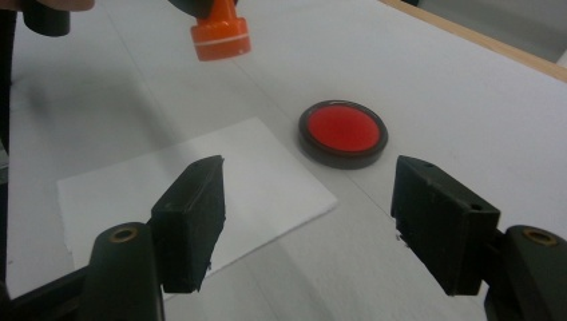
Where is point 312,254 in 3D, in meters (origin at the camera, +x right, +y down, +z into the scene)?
(0.016, 0.053, 0.164)

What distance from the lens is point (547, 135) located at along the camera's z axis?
24.9 cm

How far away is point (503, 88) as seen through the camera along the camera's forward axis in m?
0.30

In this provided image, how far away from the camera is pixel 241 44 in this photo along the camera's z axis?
0.414 feet

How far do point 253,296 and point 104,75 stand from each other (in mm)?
253

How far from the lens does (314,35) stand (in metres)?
0.36

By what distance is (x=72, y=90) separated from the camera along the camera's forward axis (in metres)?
0.26

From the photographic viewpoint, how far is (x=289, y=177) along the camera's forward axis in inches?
7.98

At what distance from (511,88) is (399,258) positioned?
0.830 ft

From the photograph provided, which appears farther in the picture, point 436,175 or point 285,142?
point 285,142

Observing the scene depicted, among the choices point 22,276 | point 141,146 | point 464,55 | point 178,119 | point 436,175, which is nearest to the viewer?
point 436,175

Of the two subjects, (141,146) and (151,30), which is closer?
(141,146)

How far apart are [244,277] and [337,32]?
32.8 centimetres

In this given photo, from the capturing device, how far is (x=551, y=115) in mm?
269

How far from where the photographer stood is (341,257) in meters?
0.16

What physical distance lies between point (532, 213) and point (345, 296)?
144mm

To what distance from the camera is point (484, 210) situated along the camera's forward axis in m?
0.06

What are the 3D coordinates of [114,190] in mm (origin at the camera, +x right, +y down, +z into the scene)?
(-109, 20, 187)

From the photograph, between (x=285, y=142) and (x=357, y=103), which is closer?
(x=285, y=142)

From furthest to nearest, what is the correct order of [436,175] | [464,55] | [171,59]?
[464,55] > [171,59] > [436,175]

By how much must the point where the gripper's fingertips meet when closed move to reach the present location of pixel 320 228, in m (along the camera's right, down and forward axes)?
(0.014, 0.035, 0.064)

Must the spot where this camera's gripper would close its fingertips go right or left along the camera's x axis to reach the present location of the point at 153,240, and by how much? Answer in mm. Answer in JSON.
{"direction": "left", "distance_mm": 39}

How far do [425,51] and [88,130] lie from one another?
14.32 inches

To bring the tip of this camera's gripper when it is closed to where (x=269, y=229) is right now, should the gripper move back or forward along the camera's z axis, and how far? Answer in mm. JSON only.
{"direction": "forward", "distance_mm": 61}

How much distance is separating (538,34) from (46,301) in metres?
1.75

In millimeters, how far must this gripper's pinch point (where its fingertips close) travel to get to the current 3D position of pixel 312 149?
102

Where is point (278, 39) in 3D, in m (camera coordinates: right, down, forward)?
(-0.005, -0.146, 0.350)
